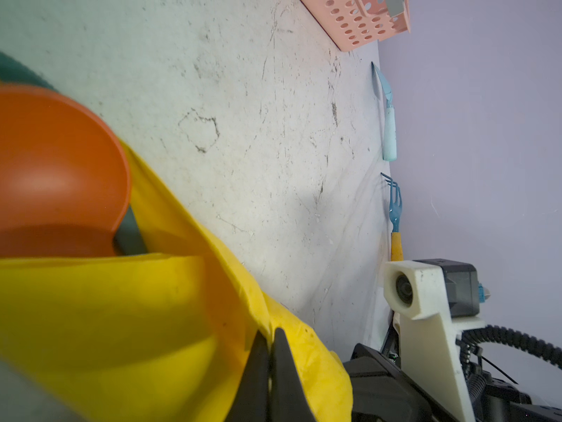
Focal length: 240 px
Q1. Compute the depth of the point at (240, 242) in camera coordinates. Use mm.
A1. 140 mm

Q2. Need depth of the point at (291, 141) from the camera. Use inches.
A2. 7.8 in

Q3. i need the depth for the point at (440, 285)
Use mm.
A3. 147 mm

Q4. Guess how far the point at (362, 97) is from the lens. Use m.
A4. 0.411 m

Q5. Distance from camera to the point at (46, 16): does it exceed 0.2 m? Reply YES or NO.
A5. NO

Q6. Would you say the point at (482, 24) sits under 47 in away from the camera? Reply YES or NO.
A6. YES

